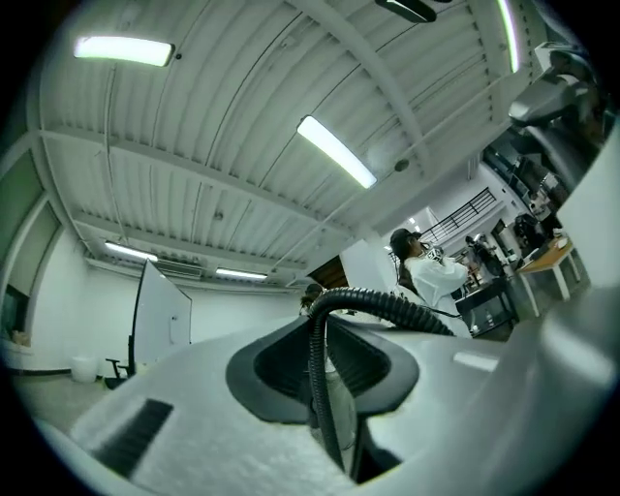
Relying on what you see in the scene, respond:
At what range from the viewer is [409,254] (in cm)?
99.5

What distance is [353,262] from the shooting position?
11.036ft

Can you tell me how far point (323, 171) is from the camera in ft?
6.233

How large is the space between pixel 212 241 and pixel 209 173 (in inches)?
61.48

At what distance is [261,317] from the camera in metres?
3.946

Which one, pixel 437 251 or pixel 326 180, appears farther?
pixel 326 180

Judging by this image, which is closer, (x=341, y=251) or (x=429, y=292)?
(x=429, y=292)

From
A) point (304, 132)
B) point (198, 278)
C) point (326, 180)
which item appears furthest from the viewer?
point (198, 278)

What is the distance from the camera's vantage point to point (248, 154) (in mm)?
1456

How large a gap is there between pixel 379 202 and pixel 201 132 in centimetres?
295.1

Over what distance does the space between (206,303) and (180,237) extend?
77.12 inches

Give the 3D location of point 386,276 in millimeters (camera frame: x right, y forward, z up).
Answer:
(1235, 2396, -546)

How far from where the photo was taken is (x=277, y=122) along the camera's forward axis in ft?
4.088

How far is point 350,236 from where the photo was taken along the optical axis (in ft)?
10.064

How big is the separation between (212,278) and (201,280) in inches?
12.73

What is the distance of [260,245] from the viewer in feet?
9.798

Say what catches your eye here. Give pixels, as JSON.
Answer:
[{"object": "ribbed ceiling", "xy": [223, 107]}]

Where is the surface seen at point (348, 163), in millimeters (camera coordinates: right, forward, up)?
(360, 1475, 913)
